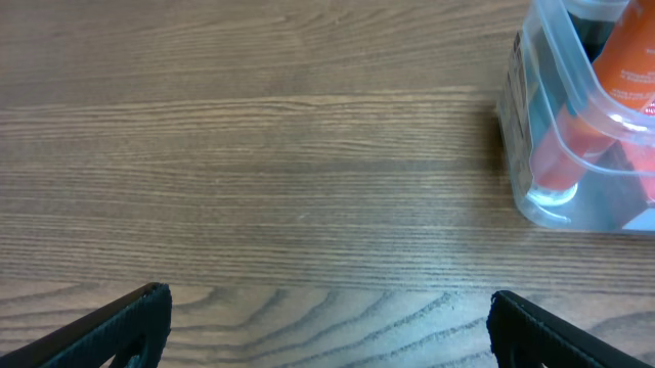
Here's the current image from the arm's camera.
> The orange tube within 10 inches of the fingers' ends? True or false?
True
